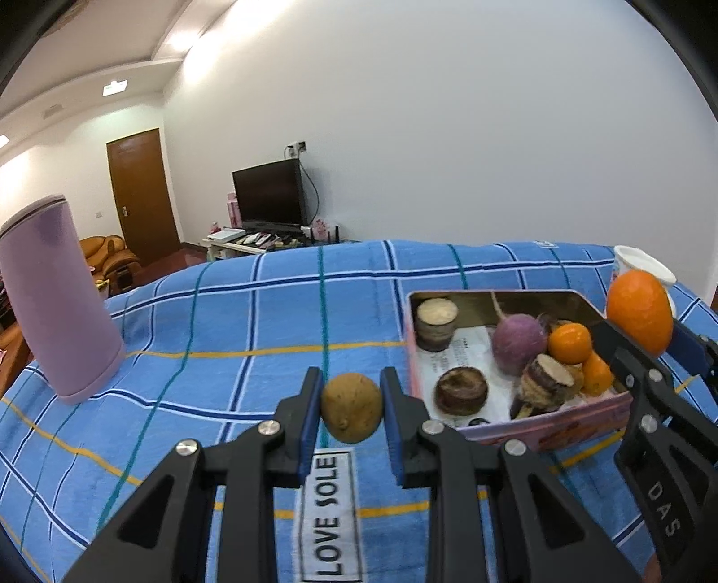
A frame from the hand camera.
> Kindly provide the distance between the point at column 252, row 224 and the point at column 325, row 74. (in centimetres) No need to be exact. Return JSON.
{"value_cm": 127}
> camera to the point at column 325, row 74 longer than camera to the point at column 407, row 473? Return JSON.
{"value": true}
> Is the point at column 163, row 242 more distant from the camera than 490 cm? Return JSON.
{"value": false}
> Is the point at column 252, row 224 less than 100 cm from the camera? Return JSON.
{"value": false}
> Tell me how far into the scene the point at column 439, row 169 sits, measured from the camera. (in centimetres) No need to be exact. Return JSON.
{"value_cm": 115}
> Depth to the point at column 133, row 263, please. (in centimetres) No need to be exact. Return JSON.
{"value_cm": 241}
